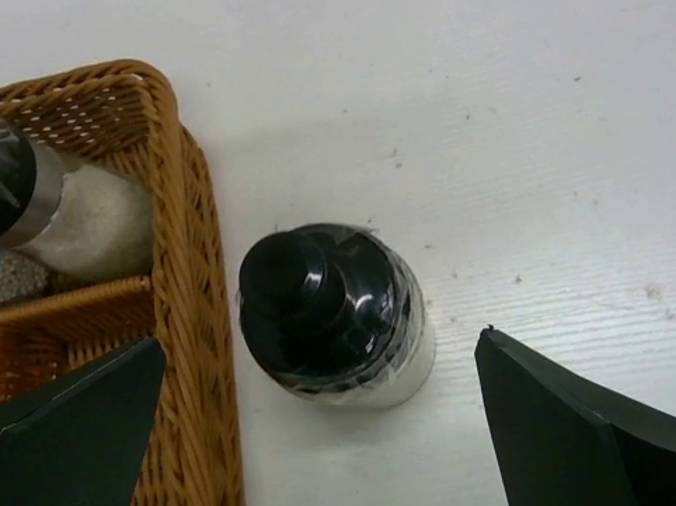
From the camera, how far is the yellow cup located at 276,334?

This photo doesn't show any yellow cup.

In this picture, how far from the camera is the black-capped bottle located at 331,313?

It's 16.2 cm away.

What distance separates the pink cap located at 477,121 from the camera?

There isn't a pink cap in this view.

